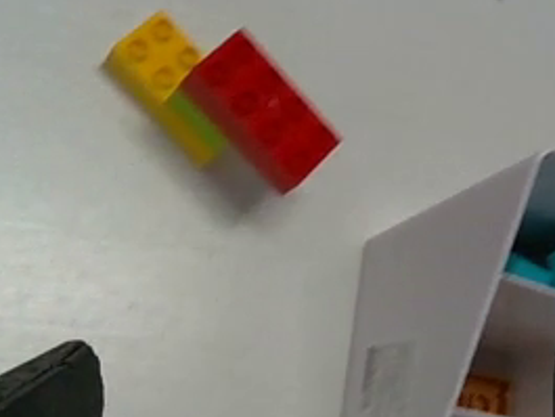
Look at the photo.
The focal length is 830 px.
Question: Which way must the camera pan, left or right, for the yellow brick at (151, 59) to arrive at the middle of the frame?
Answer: Left.

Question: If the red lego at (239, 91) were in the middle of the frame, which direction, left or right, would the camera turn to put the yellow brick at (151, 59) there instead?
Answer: Left.

